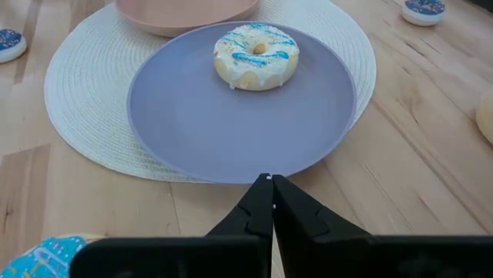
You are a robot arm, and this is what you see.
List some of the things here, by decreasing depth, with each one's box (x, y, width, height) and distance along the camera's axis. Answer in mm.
white round placemat: [45, 0, 331, 182], 264 mm
purple plate: [127, 22, 229, 161], 226 mm
white frosted donut: [214, 23, 86, 68], 224 mm
beige round bread: [0, 234, 105, 44], 137 mm

